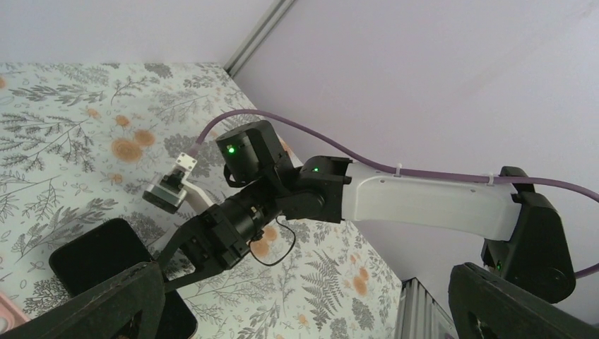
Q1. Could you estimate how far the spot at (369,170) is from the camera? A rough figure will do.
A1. 36 cm

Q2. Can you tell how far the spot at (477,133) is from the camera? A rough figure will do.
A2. 65 cm

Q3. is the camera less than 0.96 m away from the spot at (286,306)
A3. Yep

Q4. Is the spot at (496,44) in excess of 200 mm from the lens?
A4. Yep

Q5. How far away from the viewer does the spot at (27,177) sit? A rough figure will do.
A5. 32 cm

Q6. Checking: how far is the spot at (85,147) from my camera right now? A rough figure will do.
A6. 38 cm

